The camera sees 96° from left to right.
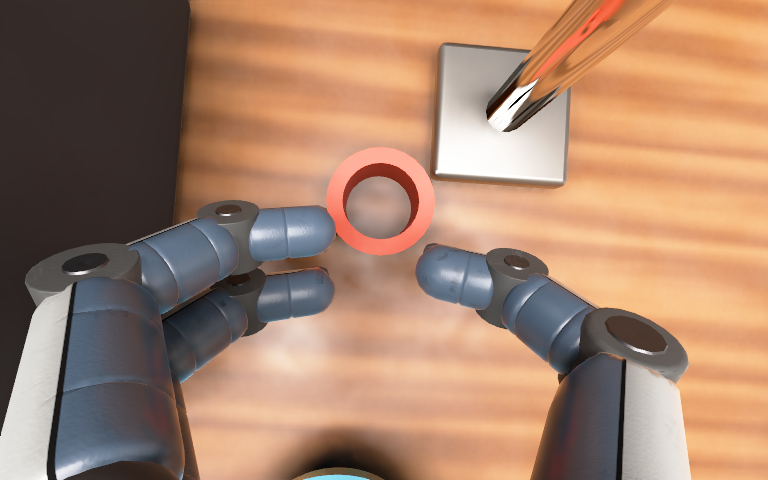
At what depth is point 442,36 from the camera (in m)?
0.184

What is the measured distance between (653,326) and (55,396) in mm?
110

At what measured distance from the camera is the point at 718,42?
7.57 inches

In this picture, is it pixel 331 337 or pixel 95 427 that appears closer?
pixel 95 427

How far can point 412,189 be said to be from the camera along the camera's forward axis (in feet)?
0.537

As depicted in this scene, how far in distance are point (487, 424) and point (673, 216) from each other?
0.496ft

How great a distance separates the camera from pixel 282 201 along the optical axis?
0.583 ft

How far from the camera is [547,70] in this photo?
4.68 inches

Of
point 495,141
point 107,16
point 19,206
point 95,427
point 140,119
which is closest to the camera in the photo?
point 95,427

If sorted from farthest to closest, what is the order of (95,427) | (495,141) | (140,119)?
(495,141) > (140,119) > (95,427)

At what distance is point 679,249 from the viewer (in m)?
0.188

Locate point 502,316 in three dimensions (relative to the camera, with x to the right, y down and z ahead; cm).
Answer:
(3.4, 2.2, 9.9)

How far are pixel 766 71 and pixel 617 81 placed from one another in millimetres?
87

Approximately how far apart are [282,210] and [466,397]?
141 millimetres

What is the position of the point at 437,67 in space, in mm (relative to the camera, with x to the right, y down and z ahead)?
(27, -88, 175)

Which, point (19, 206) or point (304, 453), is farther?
point (304, 453)

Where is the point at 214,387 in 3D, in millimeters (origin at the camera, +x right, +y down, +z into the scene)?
(-85, 74, 173)

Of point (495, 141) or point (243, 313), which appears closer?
point (243, 313)

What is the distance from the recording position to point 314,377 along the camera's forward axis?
0.176m

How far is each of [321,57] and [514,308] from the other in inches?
6.26

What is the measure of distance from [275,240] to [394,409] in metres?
0.125

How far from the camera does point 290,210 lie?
0.099 m

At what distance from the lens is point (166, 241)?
3.06 inches
